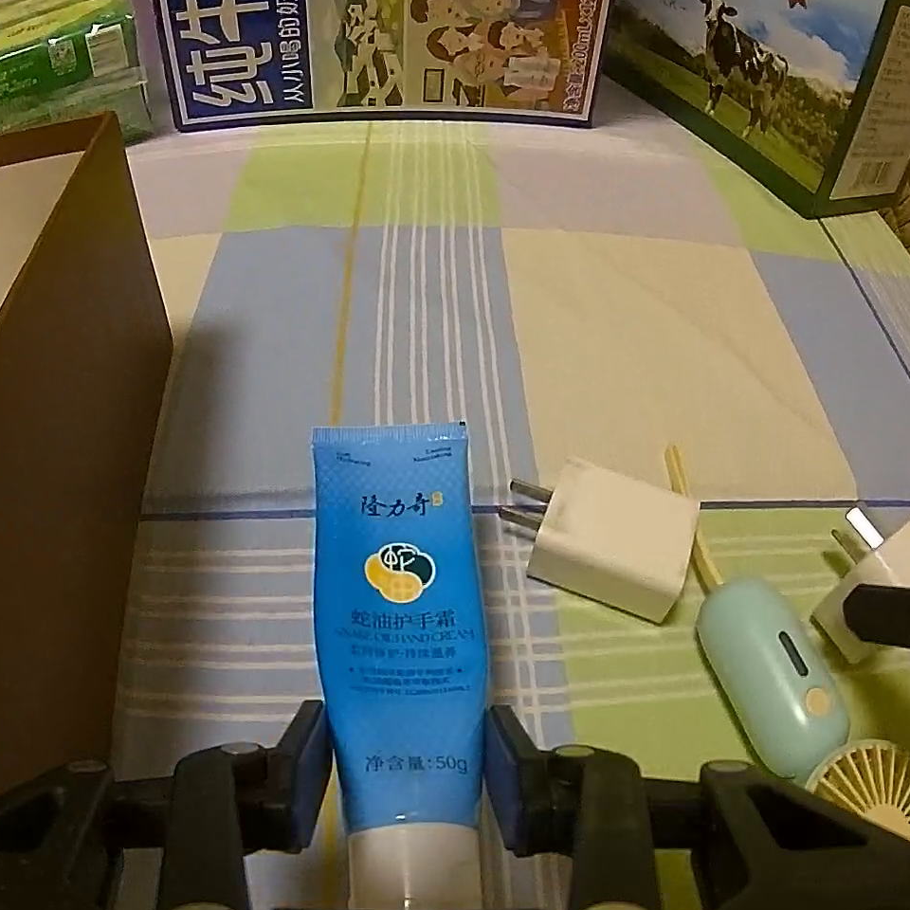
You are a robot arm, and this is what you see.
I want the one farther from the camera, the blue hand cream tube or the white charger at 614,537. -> the white charger
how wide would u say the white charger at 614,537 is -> approximately 4.4 cm
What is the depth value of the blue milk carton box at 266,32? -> approximately 34.3 cm
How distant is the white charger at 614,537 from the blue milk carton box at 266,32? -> approximately 36.8 cm
